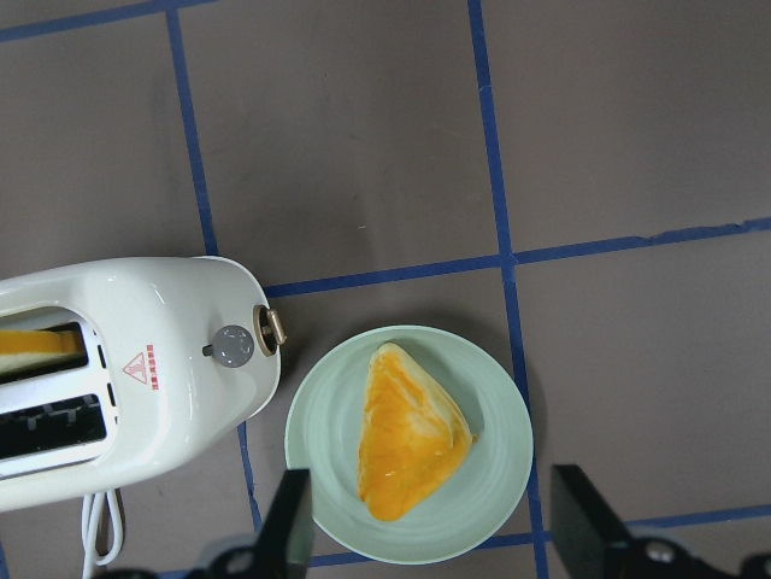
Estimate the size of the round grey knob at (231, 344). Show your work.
True size ≈ 2.4 cm
Opposite edges: (220, 363), (242, 327)
Size in the image = sqrt((242 - 220)^2 + (363 - 327)^2) = 42 px
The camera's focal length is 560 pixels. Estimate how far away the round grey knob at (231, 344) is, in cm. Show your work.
Depth = focal length * true size / size in the image = 560 * 2.4 / 42 = 32.0 cm
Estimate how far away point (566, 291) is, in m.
0.45
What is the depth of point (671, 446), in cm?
46.3
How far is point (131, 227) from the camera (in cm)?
46.8
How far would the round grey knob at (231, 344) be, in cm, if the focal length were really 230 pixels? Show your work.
Depth = focal length * true size / size in the image = 230 * 2.4 / 42 = 13.1 cm
